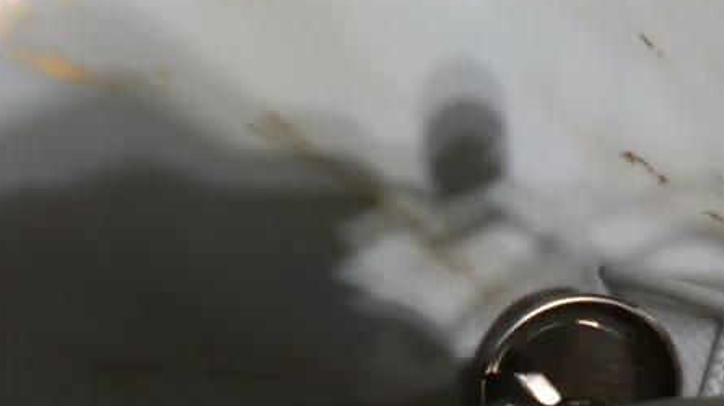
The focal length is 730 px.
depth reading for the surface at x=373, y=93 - 17.8 cm
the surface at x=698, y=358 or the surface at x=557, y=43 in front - the surface at x=557, y=43
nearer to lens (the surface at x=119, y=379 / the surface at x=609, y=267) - the surface at x=119, y=379
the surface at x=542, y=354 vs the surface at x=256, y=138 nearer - the surface at x=256, y=138
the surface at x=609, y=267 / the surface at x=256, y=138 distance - 11.7 cm
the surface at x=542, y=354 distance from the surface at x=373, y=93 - 8.7 cm
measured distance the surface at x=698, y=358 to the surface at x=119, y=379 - 18.7 cm
